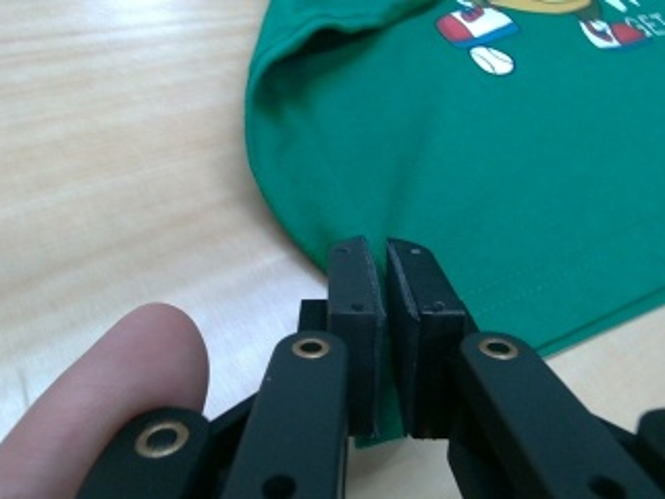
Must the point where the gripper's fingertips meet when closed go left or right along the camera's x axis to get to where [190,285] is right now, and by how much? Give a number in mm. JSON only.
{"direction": "left", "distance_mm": 46}

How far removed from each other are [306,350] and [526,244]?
0.074 meters

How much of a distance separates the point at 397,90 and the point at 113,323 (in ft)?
0.370

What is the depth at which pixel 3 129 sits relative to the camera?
0.131 meters

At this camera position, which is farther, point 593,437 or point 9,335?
point 9,335

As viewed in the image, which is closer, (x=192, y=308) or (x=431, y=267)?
(x=431, y=267)

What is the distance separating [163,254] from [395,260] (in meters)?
0.061

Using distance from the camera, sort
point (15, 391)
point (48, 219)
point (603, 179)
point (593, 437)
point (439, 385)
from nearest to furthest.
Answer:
1. point (593, 437)
2. point (439, 385)
3. point (15, 391)
4. point (48, 219)
5. point (603, 179)

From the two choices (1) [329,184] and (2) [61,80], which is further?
(2) [61,80]

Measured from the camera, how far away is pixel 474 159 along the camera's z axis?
0.135 metres

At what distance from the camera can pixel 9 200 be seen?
11.9 centimetres

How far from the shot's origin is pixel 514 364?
0.213 feet

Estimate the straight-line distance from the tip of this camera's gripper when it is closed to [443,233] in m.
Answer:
0.021

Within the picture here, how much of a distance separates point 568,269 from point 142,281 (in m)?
0.106

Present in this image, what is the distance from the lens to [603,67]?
0.177 m

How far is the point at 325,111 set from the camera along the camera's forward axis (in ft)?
0.467

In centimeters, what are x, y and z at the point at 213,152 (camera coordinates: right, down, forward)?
(-3.6, -2.9, 13.5)

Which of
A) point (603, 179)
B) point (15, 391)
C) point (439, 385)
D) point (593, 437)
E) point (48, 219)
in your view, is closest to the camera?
point (593, 437)

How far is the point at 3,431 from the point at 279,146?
92mm

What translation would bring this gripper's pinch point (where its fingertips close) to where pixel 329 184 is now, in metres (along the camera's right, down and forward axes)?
(-0.011, -0.025, 0.007)

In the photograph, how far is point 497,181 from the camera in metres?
0.130

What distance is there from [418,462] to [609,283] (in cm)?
6.5

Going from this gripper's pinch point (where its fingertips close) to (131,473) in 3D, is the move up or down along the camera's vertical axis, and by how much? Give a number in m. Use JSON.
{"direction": "down", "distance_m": 0.016}

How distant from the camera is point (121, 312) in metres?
0.106

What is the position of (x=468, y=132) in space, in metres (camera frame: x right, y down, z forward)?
(0.043, -0.037, 0.143)

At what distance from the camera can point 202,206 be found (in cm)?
12.5

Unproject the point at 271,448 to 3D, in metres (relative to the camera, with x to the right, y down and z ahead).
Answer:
(-0.007, 0.022, 0.050)
